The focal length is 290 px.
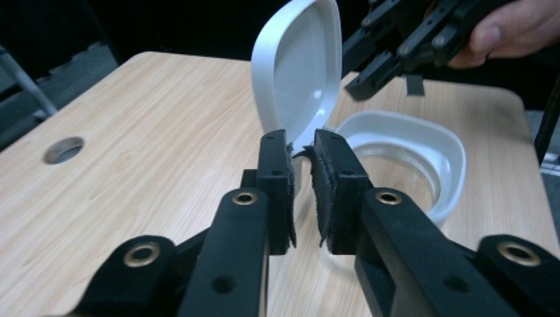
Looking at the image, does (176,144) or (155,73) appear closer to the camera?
(176,144)

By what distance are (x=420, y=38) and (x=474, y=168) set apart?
0.158 meters

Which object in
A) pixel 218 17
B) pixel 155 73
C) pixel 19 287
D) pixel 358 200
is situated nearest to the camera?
pixel 358 200

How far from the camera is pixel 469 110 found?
0.337 meters

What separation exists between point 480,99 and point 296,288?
316mm

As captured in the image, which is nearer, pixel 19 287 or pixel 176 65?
pixel 19 287

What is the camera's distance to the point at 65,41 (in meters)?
1.929

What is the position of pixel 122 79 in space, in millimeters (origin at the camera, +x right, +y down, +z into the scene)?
(-263, -131, 474)

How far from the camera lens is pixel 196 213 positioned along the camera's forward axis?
27.7 cm

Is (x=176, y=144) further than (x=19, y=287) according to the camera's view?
Yes

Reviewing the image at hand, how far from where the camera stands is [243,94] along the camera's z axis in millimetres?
406

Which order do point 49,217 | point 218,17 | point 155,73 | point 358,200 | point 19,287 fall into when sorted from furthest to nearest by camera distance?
point 218,17
point 155,73
point 49,217
point 19,287
point 358,200

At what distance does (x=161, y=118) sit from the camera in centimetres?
38.9

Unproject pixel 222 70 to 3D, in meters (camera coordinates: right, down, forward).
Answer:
(-0.092, -0.141, 0.458)

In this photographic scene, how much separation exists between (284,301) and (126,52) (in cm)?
133.2

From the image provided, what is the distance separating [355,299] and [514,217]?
15.6cm

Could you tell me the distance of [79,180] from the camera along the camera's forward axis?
0.324 metres

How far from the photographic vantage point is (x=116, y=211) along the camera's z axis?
0.944 ft

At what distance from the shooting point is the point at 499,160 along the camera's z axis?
283 mm

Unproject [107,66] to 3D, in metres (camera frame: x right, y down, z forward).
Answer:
(-1.283, -0.685, 2.116)

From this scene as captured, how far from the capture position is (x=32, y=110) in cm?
170.3

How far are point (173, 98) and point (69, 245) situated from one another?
232mm

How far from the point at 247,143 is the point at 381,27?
18.2 centimetres
